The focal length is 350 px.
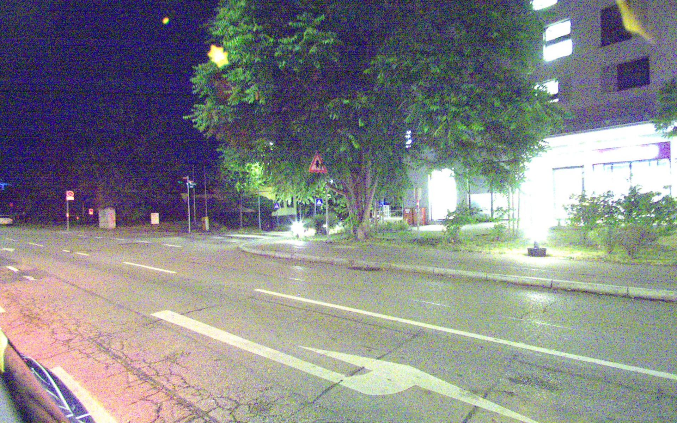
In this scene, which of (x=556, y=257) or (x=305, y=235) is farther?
(x=305, y=235)

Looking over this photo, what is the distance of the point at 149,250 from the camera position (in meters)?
13.8

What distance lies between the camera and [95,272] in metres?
8.64

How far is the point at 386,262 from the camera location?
8.58m

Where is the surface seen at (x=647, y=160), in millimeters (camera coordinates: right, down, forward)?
(14514, -2233, 16225)

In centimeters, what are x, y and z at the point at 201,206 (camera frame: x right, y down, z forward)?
(-1617, -43, 4300)

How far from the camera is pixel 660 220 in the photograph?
30.1 ft

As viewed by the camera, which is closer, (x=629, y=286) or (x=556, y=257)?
(x=629, y=286)

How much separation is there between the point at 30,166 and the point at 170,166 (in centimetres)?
2778

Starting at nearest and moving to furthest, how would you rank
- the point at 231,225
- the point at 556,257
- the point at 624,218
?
the point at 556,257 < the point at 624,218 < the point at 231,225

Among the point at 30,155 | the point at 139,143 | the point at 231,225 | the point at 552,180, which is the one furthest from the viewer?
the point at 30,155

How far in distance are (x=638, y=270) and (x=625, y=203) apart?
3.82 m

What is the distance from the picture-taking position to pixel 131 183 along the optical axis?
28441 millimetres

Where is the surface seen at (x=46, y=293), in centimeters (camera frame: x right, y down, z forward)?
(-526, 148, 645)

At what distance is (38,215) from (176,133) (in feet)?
101

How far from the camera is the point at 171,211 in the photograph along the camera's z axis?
44.5 metres

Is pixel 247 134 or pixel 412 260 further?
pixel 247 134

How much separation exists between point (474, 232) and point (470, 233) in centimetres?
47

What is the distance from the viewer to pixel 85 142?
129ft

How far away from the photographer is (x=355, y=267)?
871 centimetres

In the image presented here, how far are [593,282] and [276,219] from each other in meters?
39.5

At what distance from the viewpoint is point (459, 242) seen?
11279mm

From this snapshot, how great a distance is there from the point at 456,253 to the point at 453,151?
3610 mm
